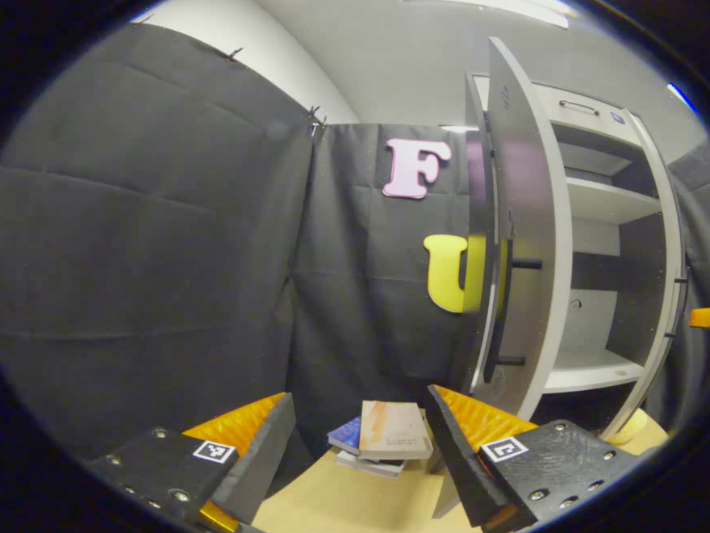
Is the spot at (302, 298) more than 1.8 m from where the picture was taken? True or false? False.
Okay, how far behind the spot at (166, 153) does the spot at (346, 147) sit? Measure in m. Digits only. 0.560
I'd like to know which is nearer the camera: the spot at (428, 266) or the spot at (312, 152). spot at (428, 266)
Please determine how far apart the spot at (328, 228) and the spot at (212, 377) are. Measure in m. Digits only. 0.748
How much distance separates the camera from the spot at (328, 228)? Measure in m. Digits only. 1.005
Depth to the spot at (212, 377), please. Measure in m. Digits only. 0.636
